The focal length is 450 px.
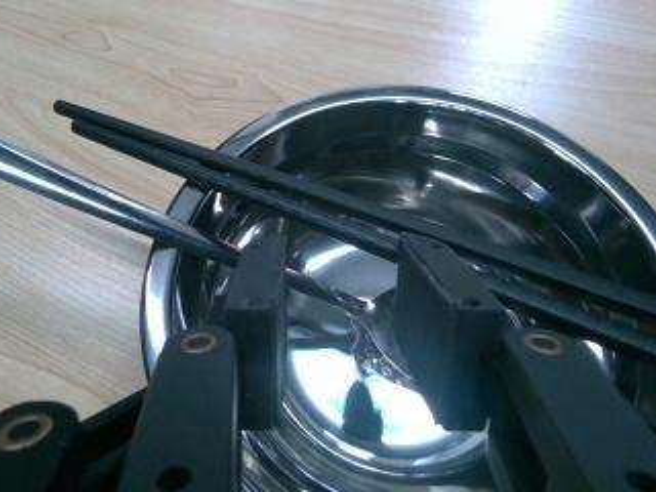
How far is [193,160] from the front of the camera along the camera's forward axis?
121mm

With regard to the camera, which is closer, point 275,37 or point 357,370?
point 357,370

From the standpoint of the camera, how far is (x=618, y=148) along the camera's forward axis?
0.207 metres

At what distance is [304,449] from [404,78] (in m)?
0.178

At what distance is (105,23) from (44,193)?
188mm

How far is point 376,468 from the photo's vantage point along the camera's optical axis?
12.7cm

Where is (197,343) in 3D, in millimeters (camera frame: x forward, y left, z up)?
(68, 20, -15)

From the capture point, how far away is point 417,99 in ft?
0.476

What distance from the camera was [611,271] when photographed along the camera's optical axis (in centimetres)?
12.9

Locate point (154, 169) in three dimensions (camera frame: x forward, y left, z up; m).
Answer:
(0.187, 0.075, 0.033)

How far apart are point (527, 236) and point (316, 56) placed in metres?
0.144

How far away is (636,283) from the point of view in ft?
0.403

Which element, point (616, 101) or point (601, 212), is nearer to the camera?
point (601, 212)

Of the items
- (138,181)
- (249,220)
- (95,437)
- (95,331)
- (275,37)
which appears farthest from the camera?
(275,37)

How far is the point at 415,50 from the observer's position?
23.6 centimetres

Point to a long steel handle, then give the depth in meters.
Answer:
[23,171], 0.094 meters

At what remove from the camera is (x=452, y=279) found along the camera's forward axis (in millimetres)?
80
